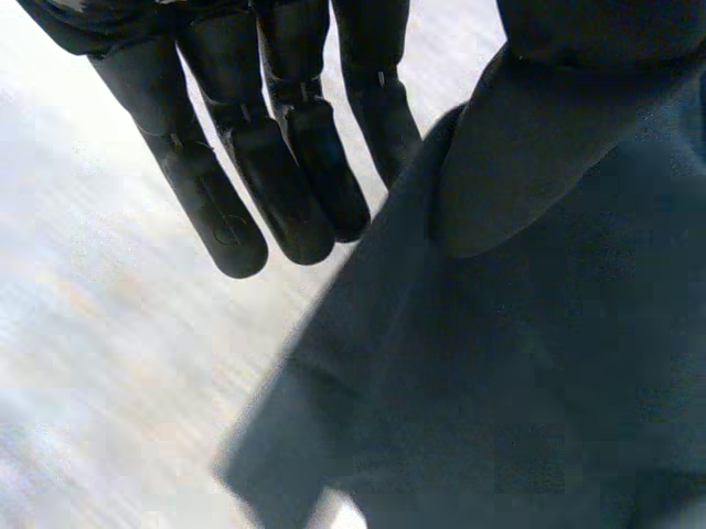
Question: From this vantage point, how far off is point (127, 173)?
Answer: Approximately 23.5 inches

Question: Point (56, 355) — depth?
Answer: Approximately 21.2 inches

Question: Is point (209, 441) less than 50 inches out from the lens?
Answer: Yes

